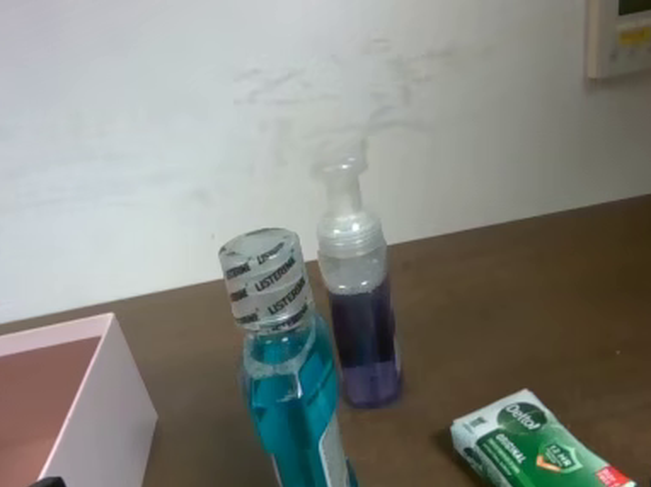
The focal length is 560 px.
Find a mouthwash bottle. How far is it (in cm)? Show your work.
Position in the image: (287, 375)
Endpoints: (255, 421), (335, 406)
Size in the image = sqrt((335 - 255)**2 + (421 - 406)**2) = 81 px
Physical size ~ 3.3 cm
Distance from the camera = focal length * physical size / size in the image = 560 * 3.3 / 81 = 22.8 cm
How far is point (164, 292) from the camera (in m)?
0.63
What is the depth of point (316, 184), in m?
0.59
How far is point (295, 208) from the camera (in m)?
0.60
